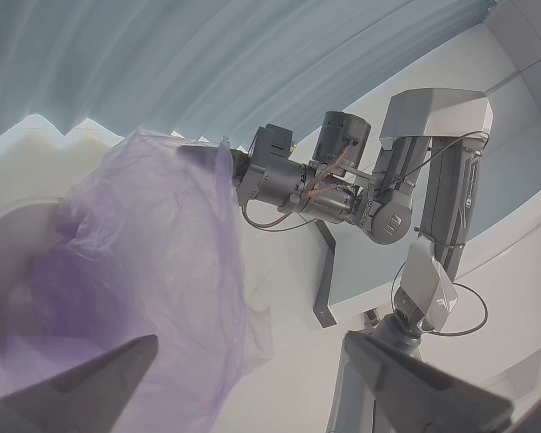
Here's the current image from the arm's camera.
Does the camera see the surface at [386, 326] at a greater distance than the surface at [259, 411]?
Options: No | Yes
No

What's the camera's distance to the surface at [280, 113]?
Options: 230.4 cm | 63.7 cm | 121.2 cm | 438.3 cm
121.2 cm

The surface at [89, 86] and the surface at [309, 291]: which one is nearer to the camera?
Options: the surface at [89, 86] | the surface at [309, 291]
the surface at [89, 86]

Measure the surface at [259, 411] to the surface at [309, 291], straight line.
Options: 78.1 cm | 37.0 cm | 17.6 cm | 164.8 cm
78.1 cm

Which of the surface at [156, 108] and the surface at [321, 343] is the camera farther from?
Options: the surface at [156, 108] | the surface at [321, 343]
the surface at [321, 343]

Estimate the distance that separates the surface at [89, 86] and the surface at [156, 108].
Options: 17.0 cm | 10.4 cm | 27.7 cm | 45.0 cm
27.7 cm

